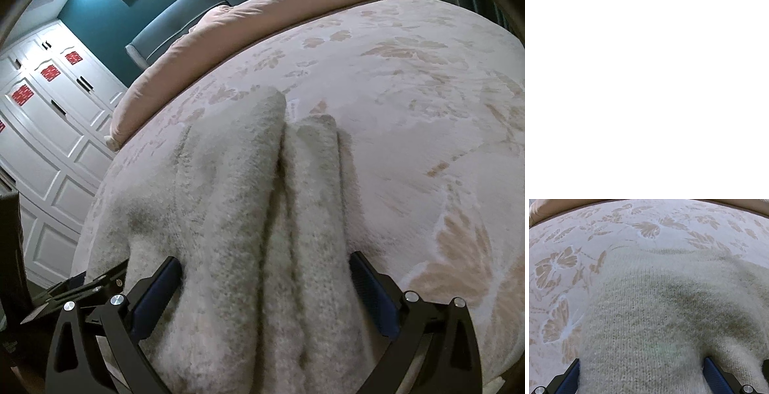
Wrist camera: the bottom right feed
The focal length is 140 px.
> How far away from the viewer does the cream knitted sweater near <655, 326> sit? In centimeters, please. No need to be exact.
11
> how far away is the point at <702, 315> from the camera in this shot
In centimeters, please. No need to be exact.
12
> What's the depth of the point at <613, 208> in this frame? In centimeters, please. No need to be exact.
46
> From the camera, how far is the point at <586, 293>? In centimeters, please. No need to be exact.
20
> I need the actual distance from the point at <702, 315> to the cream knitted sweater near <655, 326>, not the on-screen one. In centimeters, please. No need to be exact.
4
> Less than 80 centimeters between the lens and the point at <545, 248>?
Yes.
